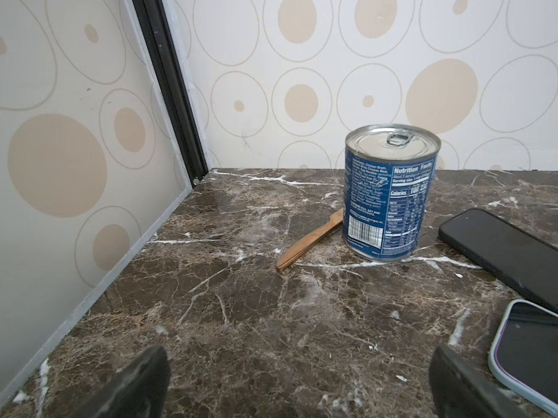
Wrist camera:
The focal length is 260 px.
Input: camera to the spot at 142,140 distance pls
Round it.
Output: approx. 17 inches
Input: Which is the far one, the spot at 35,298 or the spot at 211,399?
Output: the spot at 35,298
Input: whats closer to the camera the spot at 465,260 or the spot at 533,399
Output: the spot at 533,399
Input: Please report the distance between the lens and the spot at 163,371. Round it.
Output: approx. 4 inches
